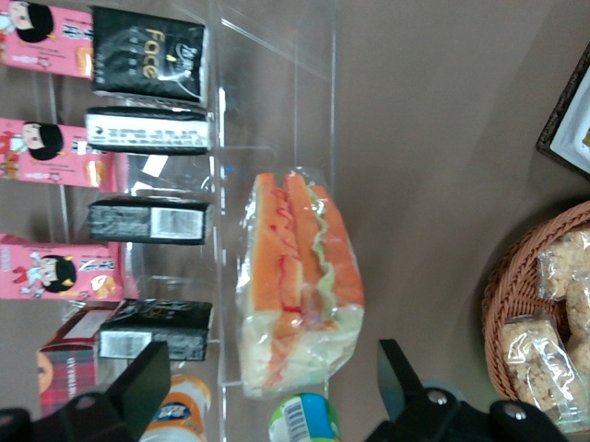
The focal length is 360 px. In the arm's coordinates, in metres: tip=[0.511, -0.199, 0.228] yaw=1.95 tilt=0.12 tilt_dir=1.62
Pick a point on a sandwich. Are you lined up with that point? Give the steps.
Sandwich: at (300, 284)
Where the gripper would land: (276, 343)
Error right in the picture ≈ 0.011 m
Error up in the picture ≈ 0.027 m
Picture right, in the arm's axes = (cos(yaw), sin(yaw)) = (cos(1.95), sin(1.95)) = (-0.370, 0.929)
Picture up, in the arm's axes = (-sin(yaw), cos(yaw)) = (-0.929, -0.370)
Move = error right × picture right + error up × picture up = 0.011 × (-0.370, 0.929) + 0.027 × (-0.929, -0.370) = (-0.029, 0.000) m
Goal = tip + move = (0.511, -0.199) + (-0.029, 0.000) = (0.482, -0.199) m
Distance to move = √((-0.029)² + 0.000²) = 0.029 m
Lined up (within 0.02 m)? 0.029 ≥ 0.02, so no
